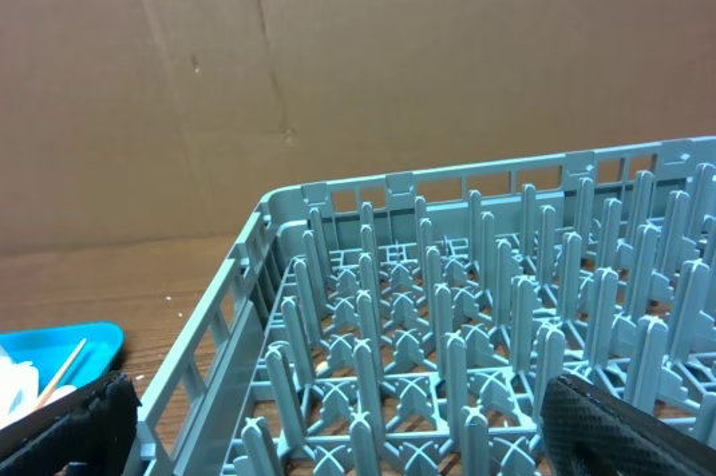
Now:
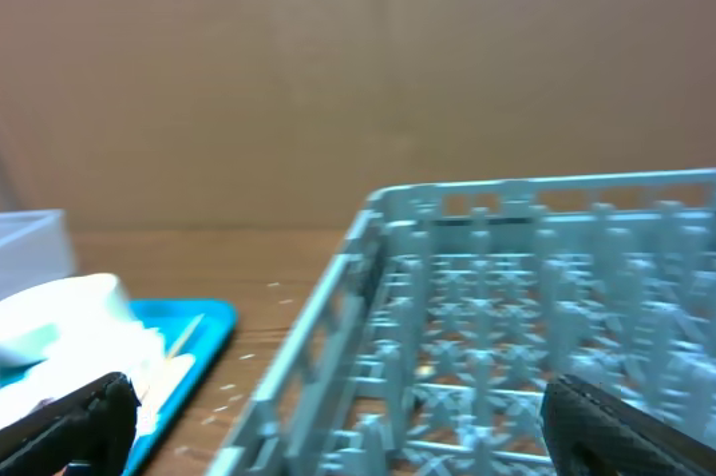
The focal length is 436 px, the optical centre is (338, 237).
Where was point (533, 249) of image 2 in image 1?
[416, 238]
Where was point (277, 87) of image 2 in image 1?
[155, 91]
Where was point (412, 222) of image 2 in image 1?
[303, 222]
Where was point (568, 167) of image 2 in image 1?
[445, 159]
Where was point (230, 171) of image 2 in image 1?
[112, 182]
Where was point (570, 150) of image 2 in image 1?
[446, 143]
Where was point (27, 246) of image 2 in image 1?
out of view
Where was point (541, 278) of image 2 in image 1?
[422, 265]
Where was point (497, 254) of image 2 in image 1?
[384, 246]
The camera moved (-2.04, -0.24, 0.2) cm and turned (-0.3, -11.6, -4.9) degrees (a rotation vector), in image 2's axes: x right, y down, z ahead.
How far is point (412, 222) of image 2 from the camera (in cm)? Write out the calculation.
Match in image 1: (303, 222)
Lens distortion: small
Corrected for the turn = (303, 222) rotated by (0.3, 11.6, 4.9) degrees = (393, 220)
Parallax in x = 393 - 412 = -19 px
Pixels from centre = 393 - 338 = 55 px
Depth = (focal length · move right - pixels from centre · move ahead) / parallax = (436 · (-2.04) - 55 · 0.2) / (-19) = (-889.44 - 11) / (-19) = -900.44 / (-19) = 47.4 cm
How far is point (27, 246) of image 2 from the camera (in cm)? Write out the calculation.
Match in image 1: out of view, so can't triangulate
Depth ≈ 57.9 cm
